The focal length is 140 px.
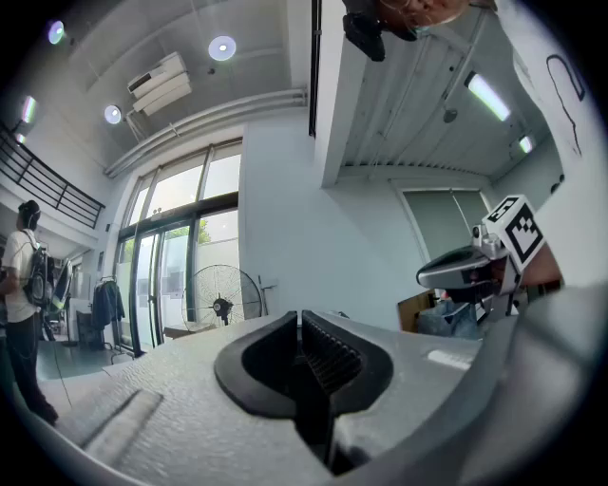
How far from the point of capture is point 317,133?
1561 mm

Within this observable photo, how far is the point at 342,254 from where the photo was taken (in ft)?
5.379

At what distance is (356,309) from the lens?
143.5 centimetres

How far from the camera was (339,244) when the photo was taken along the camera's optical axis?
1.680 meters

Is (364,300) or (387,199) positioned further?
(387,199)

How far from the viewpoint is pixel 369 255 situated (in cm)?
163.0

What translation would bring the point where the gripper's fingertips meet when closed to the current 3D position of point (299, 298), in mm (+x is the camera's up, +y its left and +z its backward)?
(-588, 22, -1378)

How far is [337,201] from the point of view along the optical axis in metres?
1.878

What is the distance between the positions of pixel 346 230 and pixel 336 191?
604 millimetres

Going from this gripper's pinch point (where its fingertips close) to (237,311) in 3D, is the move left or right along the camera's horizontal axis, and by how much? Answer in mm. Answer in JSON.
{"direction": "left", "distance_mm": 680}

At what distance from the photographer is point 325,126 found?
1.254m

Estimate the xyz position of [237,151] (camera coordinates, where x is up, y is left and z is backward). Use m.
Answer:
(2.072, 1.496, -2.889)

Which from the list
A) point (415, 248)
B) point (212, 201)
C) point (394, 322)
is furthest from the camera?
point (212, 201)

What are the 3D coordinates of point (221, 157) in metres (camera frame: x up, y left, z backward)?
(1.953, 1.866, -2.862)

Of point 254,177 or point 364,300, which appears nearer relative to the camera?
point 364,300

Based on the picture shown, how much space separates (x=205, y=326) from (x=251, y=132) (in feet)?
11.486

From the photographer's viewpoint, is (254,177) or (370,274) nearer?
(370,274)

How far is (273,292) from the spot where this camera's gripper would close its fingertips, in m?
1.532

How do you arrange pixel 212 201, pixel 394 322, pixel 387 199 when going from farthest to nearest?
pixel 212 201 > pixel 387 199 > pixel 394 322

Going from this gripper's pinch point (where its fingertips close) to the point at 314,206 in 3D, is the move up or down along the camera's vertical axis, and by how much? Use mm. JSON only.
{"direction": "up", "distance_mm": 492}

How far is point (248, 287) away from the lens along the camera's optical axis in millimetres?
1515

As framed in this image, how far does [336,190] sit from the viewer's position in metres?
1.941

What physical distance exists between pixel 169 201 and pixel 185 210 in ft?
2.755

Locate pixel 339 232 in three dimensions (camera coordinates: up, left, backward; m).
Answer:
(0.094, -0.476, -1.732)

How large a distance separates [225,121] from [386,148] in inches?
138.07

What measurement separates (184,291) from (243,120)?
3.779m

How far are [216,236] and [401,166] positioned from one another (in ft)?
11.052
